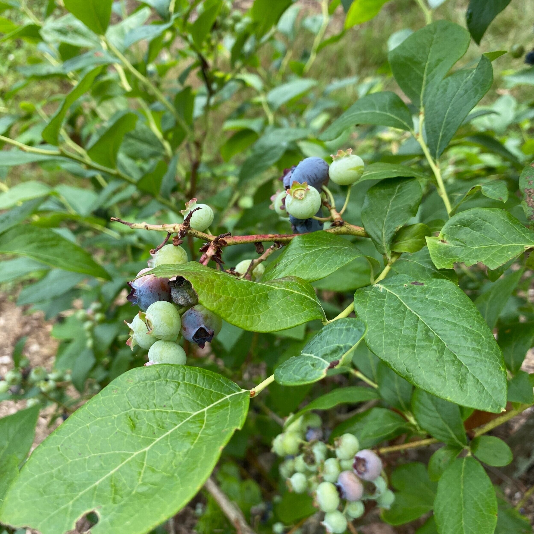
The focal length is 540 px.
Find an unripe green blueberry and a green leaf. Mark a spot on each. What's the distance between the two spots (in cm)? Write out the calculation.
Unripe green blueberry: at (166, 353), depth: about 15.5 cm
Green leaf: at (250, 298), depth: about 14.6 cm
Gap in the image plane: about 2.9 cm
Depth gap = 15.5 - 14.6 = 0.9 cm
Straight-line distance = sqrt(gap in the image plane^2 + depth gap^2) = sqrt(2.9^2 + 0.9^2) = 3.0 cm
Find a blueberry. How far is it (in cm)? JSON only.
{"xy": [148, 290], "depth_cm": 15.8}
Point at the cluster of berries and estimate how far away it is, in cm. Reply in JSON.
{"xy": [311, 188], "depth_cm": 17.2}
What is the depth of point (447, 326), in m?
0.143
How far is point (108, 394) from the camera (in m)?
0.137
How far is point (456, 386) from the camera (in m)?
0.133
